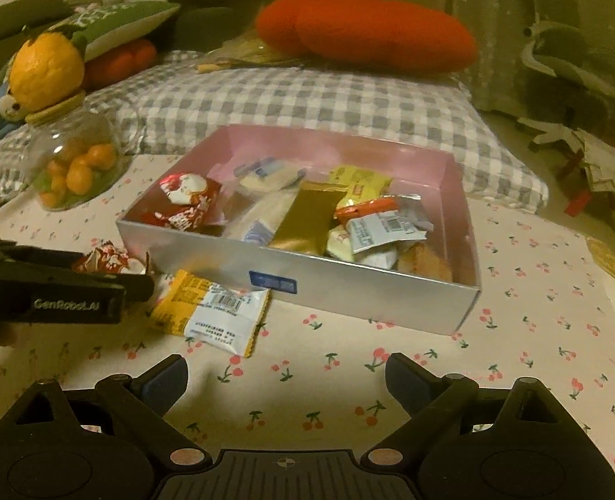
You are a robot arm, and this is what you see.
Query: Estimate how far from the lens the box at (332, 281) is.
Result: Along the camera's viewing axis, the box at (332, 281) is 202 mm out.
Query: Estimate how far from the lens the yellow packet at (214, 313) is.
Result: Along the camera's viewing axis, the yellow packet at (214, 313) is 202 mm out.
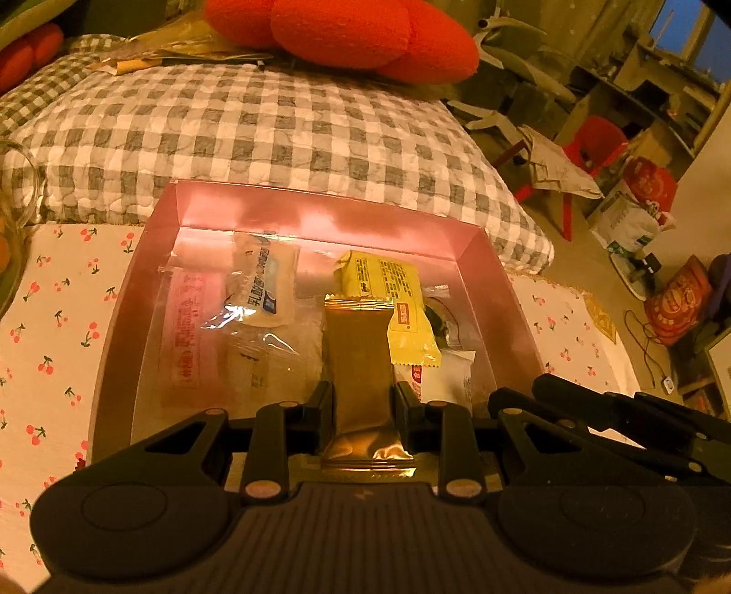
Query: Estimate how far from the lens the pink tray at (320, 206) is.
Result: Along the camera's viewing axis, the pink tray at (320, 206) is 243 mm out.
Query: Estimate how far from the lens the spot at pixel (446, 227) is.
Result: Along the camera's viewing axis, the spot at pixel (446, 227) is 273 mm out.
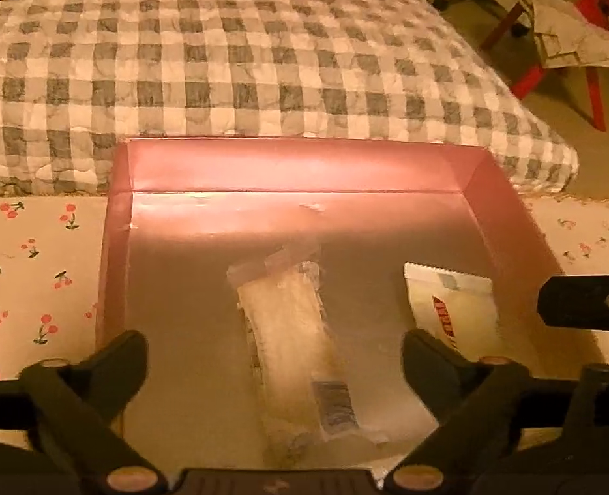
Query: Estimate how far from the lens the grey checked cushion at (201, 81) is.
Result: Along the camera's viewing axis, the grey checked cushion at (201, 81) is 297 mm out.
Query: Estimate how far from the lens the pink open box at (298, 166) is.
Result: Along the camera's viewing axis, the pink open box at (298, 166) is 314 mm out.
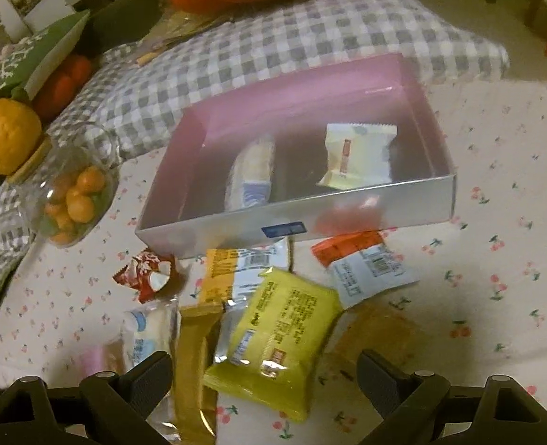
Query: Estimate how far from the lens the red-and-white packet at (363, 264) is.
Result: Along the camera's viewing axis, the red-and-white packet at (363, 264) is 219 mm out.
Query: Estimate how far from the lens the yellow packet at (278, 342) is.
Result: Along the camera's viewing axis, the yellow packet at (278, 342) is 195 mm out.
